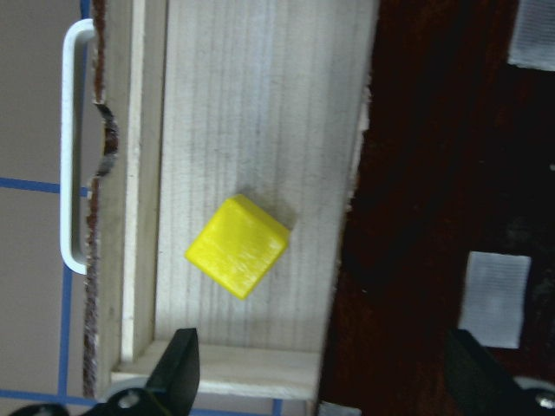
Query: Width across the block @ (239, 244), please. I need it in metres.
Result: 0.049 metres
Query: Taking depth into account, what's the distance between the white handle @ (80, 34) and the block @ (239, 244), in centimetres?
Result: 16.7 centimetres
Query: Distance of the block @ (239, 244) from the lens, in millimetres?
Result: 258 millimetres
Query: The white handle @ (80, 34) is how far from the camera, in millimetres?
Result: 256 millimetres
